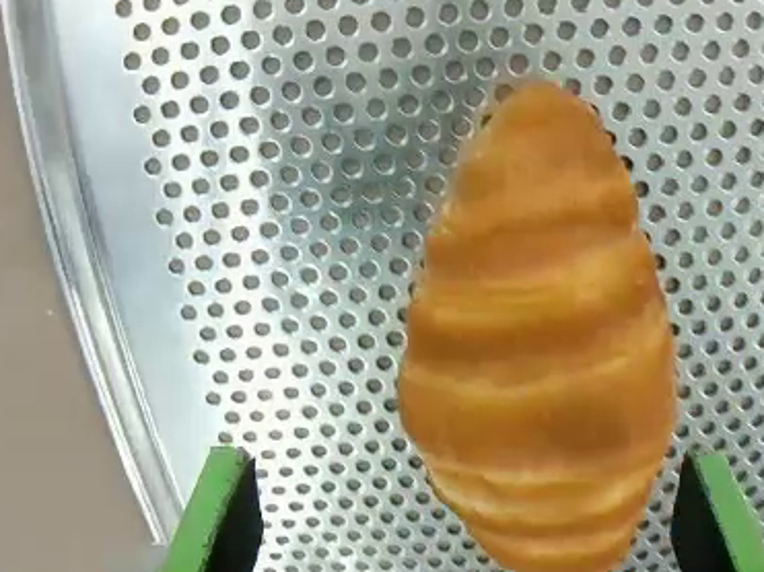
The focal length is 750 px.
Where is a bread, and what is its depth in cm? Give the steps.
Location: (536, 389)
Opposite edges: (410, 303), (673, 372)
Span in the image = sqrt((673 - 410)^2 + (372 - 303)^2) = 272 px
Actual span ≈ 6.3 cm
Distance = focal length * actual span / span in the image = 750 * 6.3 / 272 = 17.4 cm
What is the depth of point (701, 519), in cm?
11.6
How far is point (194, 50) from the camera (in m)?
0.18
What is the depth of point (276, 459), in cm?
21.7
